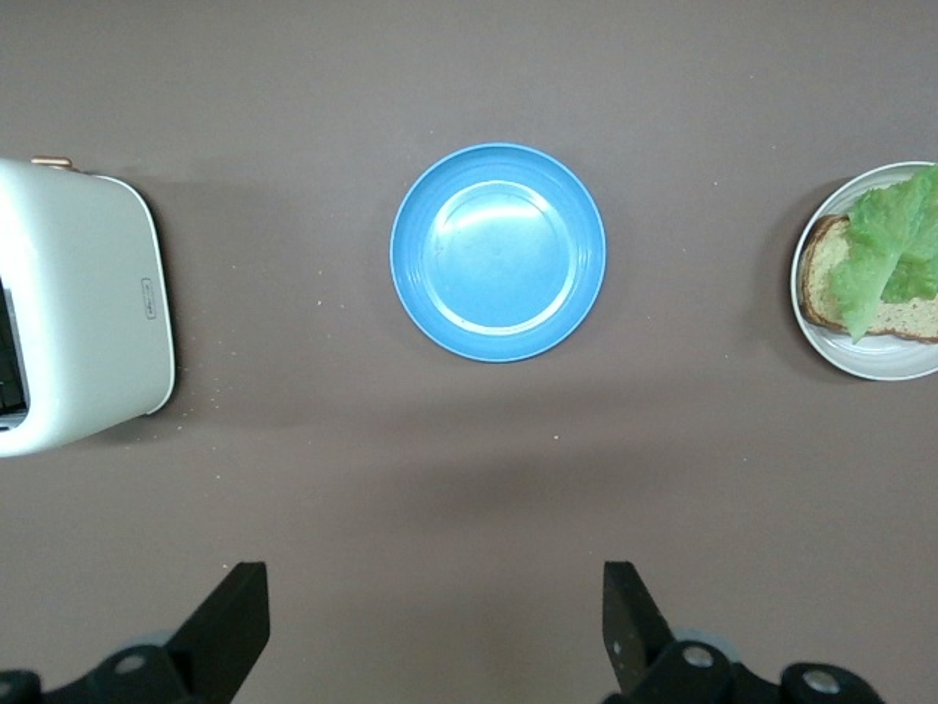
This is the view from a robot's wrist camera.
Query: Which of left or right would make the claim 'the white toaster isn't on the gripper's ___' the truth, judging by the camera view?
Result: right
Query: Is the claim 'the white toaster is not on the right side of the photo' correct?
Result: yes
